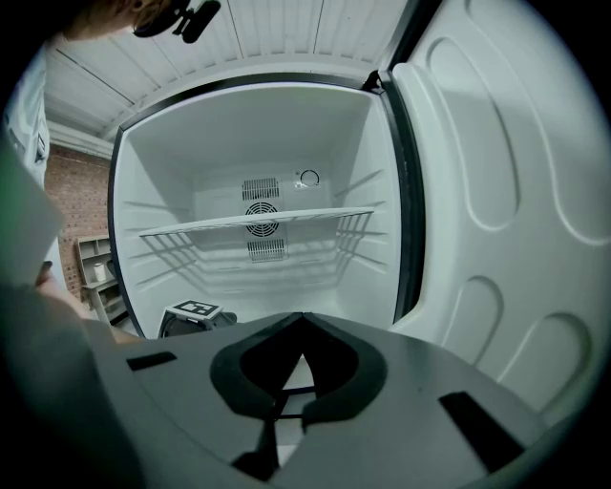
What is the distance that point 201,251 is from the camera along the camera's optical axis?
319mm

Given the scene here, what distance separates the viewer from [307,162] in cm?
32.0

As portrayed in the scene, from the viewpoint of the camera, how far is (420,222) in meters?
0.114

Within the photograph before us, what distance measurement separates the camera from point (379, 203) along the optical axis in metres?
0.180

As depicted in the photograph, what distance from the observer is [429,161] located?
87 mm

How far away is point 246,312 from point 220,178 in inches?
13.97

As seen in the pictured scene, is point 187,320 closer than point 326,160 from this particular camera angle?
Yes

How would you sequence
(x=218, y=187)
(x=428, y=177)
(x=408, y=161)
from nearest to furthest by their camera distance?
(x=428, y=177) < (x=408, y=161) < (x=218, y=187)

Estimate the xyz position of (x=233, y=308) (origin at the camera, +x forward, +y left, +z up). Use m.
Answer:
(0.347, 0.195, -0.182)

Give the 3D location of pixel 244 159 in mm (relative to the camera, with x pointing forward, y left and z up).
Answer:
(270, 129, 177)

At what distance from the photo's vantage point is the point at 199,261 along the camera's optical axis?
31.3 cm

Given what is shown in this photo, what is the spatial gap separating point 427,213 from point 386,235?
7.6cm

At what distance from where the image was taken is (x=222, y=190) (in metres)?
0.317

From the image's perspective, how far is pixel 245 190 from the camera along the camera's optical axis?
0.326 m

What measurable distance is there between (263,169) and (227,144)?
0.361 feet

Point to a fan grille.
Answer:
(260, 211)

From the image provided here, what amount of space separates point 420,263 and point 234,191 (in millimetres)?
380
